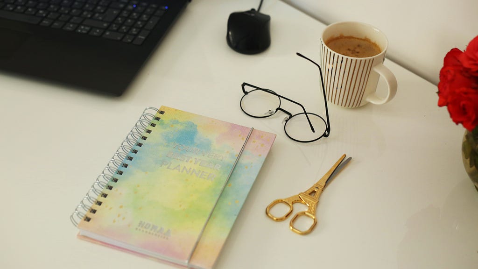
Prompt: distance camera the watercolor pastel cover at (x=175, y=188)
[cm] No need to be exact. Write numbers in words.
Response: Seventy-three centimetres.

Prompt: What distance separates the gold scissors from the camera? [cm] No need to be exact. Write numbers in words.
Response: Seventy-four centimetres.

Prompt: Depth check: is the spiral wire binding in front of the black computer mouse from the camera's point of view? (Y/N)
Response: Y.

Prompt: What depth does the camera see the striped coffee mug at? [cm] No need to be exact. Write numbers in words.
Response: Seventy-nine centimetres.

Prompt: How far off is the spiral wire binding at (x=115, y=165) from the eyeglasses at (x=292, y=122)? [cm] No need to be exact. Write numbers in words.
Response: Twenty-three centimetres.

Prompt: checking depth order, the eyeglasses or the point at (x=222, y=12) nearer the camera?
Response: The eyeglasses.

